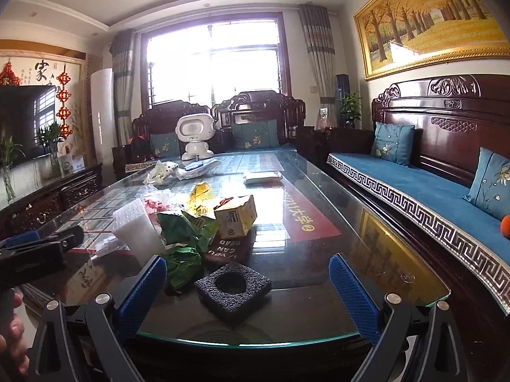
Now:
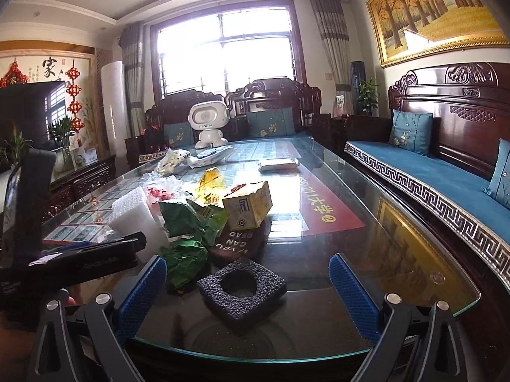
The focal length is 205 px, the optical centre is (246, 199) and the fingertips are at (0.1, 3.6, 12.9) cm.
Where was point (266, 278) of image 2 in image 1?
[254, 278]
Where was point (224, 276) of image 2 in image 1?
[217, 277]
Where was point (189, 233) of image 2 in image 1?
[183, 241]
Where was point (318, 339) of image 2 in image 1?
[301, 328]
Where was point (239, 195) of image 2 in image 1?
[229, 207]
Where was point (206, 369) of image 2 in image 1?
[203, 361]
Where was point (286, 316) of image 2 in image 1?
[272, 310]
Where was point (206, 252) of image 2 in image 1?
[200, 257]
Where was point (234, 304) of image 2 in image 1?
[228, 300]
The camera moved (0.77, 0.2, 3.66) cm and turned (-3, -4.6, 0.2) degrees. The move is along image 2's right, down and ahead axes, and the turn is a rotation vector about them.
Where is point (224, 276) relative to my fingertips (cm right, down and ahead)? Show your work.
Match in image 1: (217, 277)
Lens distortion: too large to triangulate
Depth ~ 20.0 cm
Right of the camera ~ -2.3 cm
Down from the camera ~ 8.0 cm
From the fingertips = (right, down, depth) - fingertips = (-2.3, 8.0, 20.0) - (0.1, 3.6, 12.9) = (-2.4, 4.4, 7.1) cm
Between the fingers? no
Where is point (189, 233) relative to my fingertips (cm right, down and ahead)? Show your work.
Match in image 1: (183, 241)
Lens distortion: small
Without the rotation = (183, 241) rotated by (3, 4.6, -0.2) degrees = (201, 229)
Shift in x = 201 - 189 = 12 px
Pixels from centre = 201 - 246 = -45 px
Depth = (focal length * move right - pixels from centre * move ahead) / shift = (205 * 0.77 - (-45) * 3.66) / 12 = (157.85 - (-164.7)) / 12 = 322.55 / 12 = 26.9 cm
Right of the camera ~ -7.8 cm
Down from the camera ~ 4.6 cm
From the fingertips = (right, down, depth) - fingertips = (-7.8, 4.6, 26.9) - (0.1, 3.6, 12.9) = (-7.9, 1.0, 14.0) cm
Between the fingers? no
